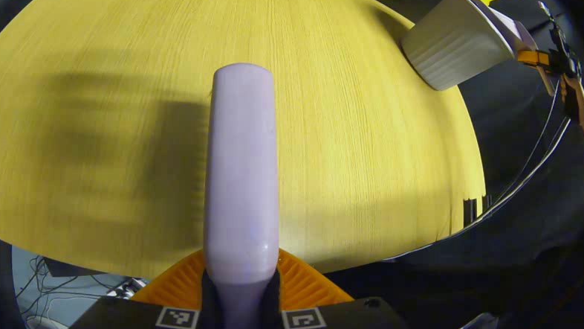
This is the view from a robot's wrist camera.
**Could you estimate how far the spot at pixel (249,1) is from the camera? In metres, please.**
0.285

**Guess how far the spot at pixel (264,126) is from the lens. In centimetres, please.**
12.2

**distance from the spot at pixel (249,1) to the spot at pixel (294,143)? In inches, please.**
10.5

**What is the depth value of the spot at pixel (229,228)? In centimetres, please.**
10.3

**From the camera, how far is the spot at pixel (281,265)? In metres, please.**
0.121

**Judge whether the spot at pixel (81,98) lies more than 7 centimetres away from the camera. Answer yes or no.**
yes

